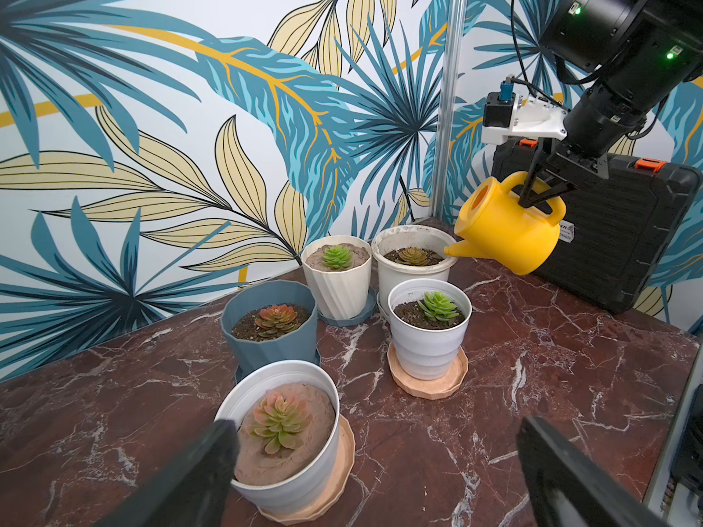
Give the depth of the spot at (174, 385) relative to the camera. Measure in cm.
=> Its depth is about 50.7 centimetres.
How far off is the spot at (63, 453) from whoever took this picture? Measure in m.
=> That's 0.429 metres.
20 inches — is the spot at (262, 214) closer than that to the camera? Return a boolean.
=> False
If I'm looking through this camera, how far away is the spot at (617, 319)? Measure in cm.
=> It's about 57.0 centimetres away.
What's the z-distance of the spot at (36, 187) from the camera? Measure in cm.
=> The depth is 49.0 centimetres.
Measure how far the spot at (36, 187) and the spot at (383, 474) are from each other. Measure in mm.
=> Just about 638 millimetres.
